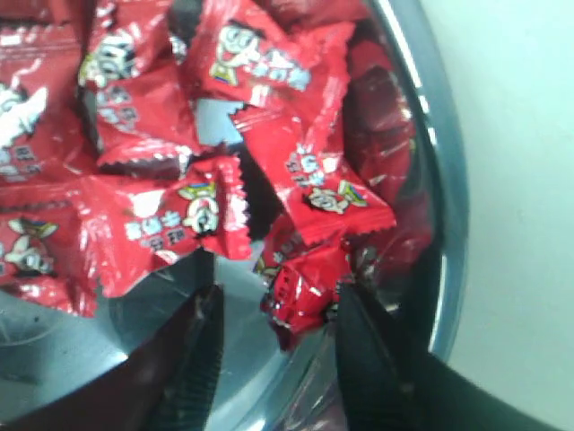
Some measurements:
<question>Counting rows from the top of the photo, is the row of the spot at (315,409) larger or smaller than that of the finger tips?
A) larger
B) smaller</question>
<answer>A)</answer>
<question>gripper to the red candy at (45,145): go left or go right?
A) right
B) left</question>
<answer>B)</answer>
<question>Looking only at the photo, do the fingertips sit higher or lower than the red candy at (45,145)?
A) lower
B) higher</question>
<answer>A)</answer>
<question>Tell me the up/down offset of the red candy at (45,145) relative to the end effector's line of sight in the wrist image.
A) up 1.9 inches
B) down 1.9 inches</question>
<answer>A)</answer>
